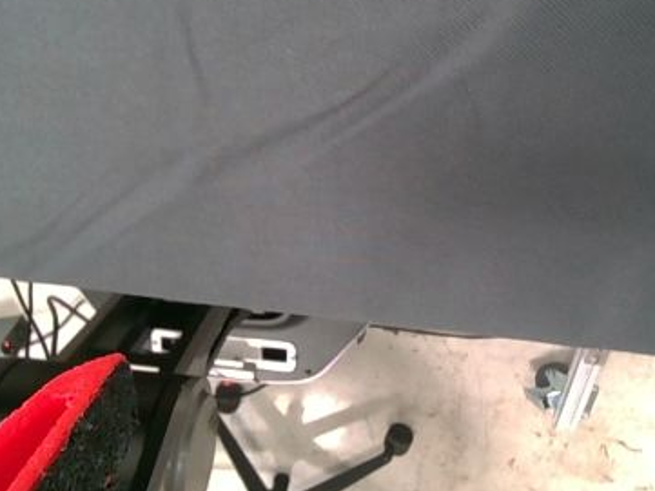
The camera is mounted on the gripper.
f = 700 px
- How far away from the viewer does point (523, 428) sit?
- approx. 162.2 cm
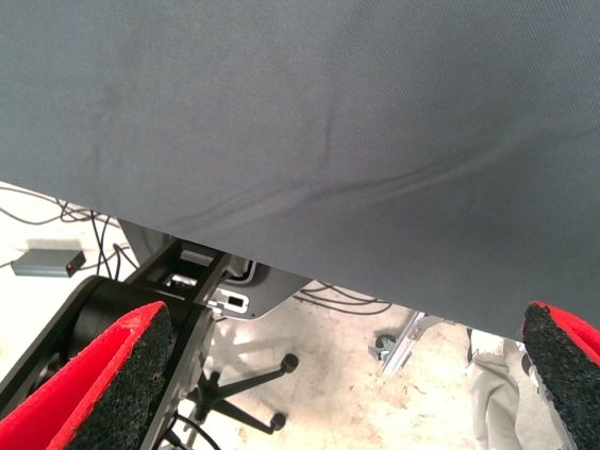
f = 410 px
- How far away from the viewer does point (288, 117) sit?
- approx. 20.0 cm
